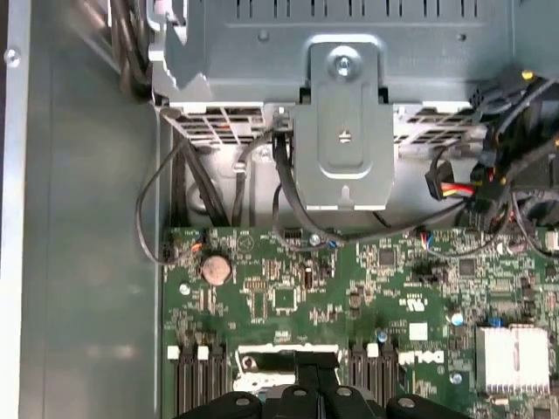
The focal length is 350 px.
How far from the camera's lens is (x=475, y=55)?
0.561 feet

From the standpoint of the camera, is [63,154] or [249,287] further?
[249,287]

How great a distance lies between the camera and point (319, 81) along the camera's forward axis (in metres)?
0.171

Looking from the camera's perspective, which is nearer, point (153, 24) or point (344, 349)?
point (153, 24)

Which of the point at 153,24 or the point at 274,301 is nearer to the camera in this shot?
the point at 153,24

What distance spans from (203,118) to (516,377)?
26.8cm

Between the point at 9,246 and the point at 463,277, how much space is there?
26.1 centimetres

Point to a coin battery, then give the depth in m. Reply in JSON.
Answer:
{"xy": [216, 268], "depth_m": 0.244}

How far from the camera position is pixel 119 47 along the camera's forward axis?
0.162m

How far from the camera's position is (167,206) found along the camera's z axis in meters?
0.262

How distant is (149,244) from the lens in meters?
0.233

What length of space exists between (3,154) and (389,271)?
0.226 m

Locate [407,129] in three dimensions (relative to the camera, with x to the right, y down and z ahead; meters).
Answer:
(0.081, -0.053, 0.217)

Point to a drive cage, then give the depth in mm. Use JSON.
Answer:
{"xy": [342, 131], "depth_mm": 170}

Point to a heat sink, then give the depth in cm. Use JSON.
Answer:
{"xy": [511, 358], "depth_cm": 23.5}

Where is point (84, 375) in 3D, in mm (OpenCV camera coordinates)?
(-89, 74, 156)

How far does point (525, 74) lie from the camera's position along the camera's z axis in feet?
0.526

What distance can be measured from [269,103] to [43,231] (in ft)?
0.373

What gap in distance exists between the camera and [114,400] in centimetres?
18.5

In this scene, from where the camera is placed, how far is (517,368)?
0.770 feet
